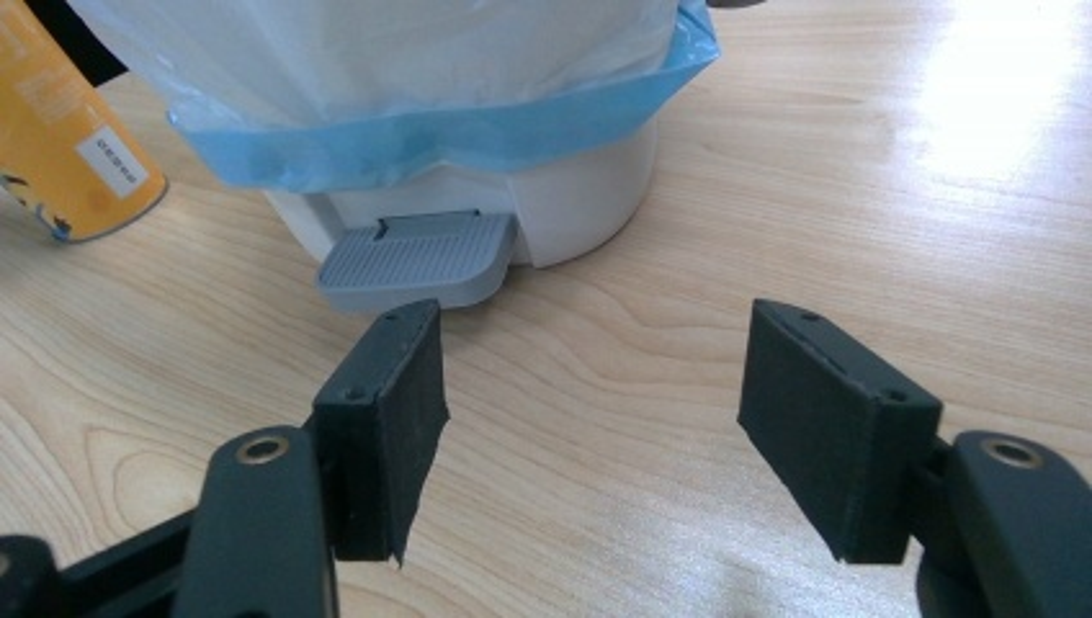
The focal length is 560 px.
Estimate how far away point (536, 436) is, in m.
0.168
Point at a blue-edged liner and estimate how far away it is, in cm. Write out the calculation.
Pixel: (367, 153)
Edges: (223, 177), (713, 58)
Size in the image = sqrt((713 - 223)^2 + (177 - 58)^2) = 504 px
Physical size ≈ 16.1 cm
Depth = focal length * physical size / size in the image = 560 * 16.1 / 504 = 17.9 cm
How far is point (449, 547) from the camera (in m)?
0.151
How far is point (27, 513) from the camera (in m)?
0.186
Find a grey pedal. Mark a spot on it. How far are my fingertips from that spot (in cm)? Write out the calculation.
Where the fingertips would meet: at (588, 351), depth ≈ 11.2 cm
Grey pedal: at (426, 256), depth ≈ 19.0 cm
Forward = object depth - fingertip depth = 19.0 - 11.2 = 7.8 cm
Right of the fingertips ≈ -4.9 cm
Down from the fingertips ≈ -2.7 cm
Straight-line distance = sqrt(forward^2 + right^2 + down^2) = sqrt(7.8^2 + (-4.9)^2 + (-2.7)^2) = 9.6 cm
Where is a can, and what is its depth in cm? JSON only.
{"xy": [81, 173], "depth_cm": 29.5}
